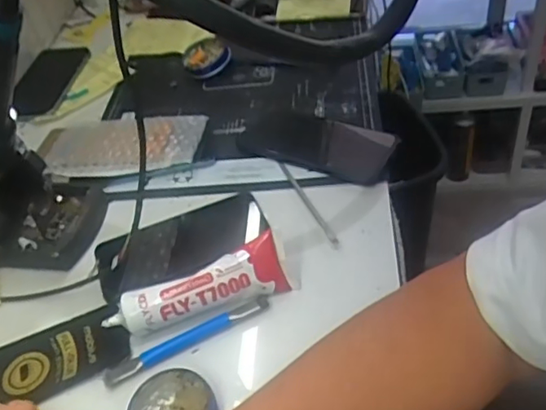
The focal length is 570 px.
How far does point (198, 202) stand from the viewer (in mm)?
577

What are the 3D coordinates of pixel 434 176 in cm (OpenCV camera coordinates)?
(27.5, -4.8, 95.5)

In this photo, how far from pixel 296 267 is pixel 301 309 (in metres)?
0.04

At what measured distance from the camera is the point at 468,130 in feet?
4.95

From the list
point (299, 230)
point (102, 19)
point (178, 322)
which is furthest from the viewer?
point (102, 19)

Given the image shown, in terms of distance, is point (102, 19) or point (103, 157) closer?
point (103, 157)

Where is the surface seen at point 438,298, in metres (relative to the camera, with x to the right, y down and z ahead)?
(0.110, 0.062, 0.374)

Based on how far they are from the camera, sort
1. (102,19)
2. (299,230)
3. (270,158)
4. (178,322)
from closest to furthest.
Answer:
(178,322) → (299,230) → (270,158) → (102,19)

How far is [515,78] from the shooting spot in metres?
1.49

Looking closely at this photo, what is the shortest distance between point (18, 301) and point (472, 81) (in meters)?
1.30

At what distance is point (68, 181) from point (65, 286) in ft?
0.47

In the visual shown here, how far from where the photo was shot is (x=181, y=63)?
0.78 meters

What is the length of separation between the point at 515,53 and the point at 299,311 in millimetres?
1288

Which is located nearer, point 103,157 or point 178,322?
point 178,322

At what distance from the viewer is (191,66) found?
0.77m

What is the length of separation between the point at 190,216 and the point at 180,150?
0.08 meters

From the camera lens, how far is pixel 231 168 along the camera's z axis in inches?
24.11

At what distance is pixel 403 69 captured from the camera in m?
1.42

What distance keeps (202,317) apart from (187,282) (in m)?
0.03

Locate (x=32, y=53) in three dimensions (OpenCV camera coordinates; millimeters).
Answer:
(-376, -237, 898)

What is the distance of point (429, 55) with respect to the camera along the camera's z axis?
57.29 inches

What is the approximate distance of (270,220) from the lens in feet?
1.80

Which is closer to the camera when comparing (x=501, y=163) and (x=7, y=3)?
(x=7, y=3)
